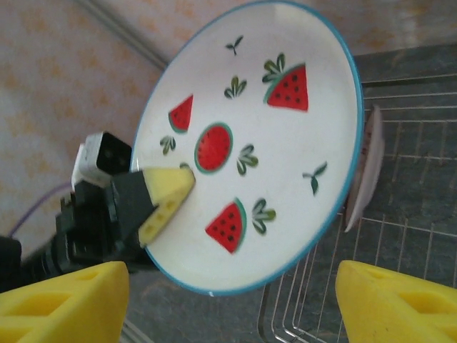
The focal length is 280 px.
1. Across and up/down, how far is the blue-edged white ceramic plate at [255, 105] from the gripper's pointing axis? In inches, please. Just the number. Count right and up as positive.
(0.7, 1.1)
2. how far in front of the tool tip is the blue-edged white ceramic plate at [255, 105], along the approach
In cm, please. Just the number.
12.7
